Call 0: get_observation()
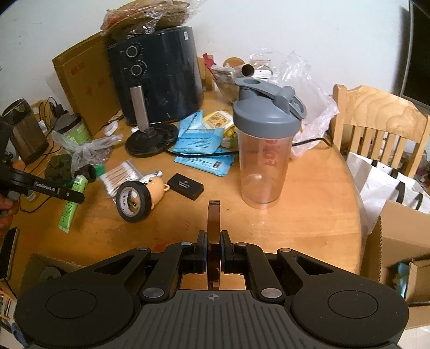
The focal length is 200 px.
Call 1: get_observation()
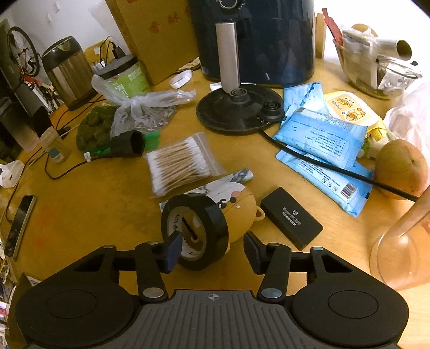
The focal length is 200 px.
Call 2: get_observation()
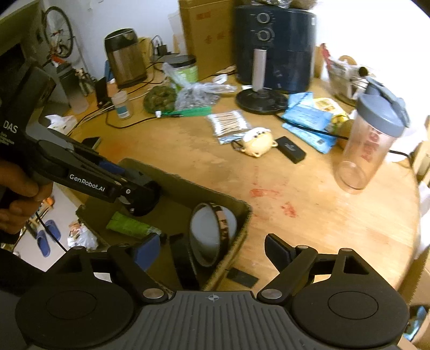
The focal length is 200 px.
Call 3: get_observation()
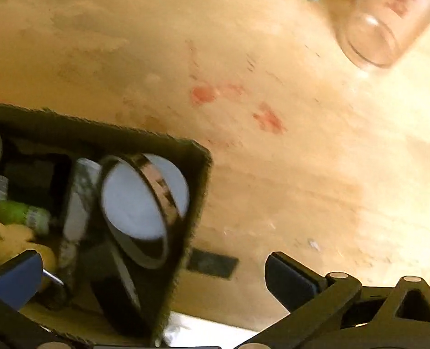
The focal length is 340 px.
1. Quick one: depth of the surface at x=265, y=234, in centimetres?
28.8 centimeters
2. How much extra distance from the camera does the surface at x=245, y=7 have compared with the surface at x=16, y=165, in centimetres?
11.5 centimeters
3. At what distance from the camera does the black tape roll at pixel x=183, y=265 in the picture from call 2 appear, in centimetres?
22.2 centimeters
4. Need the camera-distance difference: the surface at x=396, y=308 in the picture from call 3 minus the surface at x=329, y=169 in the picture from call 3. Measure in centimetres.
-23.6 centimeters
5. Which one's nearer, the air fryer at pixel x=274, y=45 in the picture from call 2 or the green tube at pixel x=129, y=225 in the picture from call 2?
The green tube
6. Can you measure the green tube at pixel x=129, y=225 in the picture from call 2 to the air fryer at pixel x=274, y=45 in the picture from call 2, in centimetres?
58.7 centimeters
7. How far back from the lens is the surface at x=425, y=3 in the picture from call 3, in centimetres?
23.9 centimeters
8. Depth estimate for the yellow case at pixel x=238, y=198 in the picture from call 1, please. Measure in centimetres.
19.5 centimeters
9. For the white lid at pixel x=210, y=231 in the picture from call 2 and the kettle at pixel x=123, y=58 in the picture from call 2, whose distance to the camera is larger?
The kettle
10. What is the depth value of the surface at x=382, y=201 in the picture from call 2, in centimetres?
30.6 centimeters
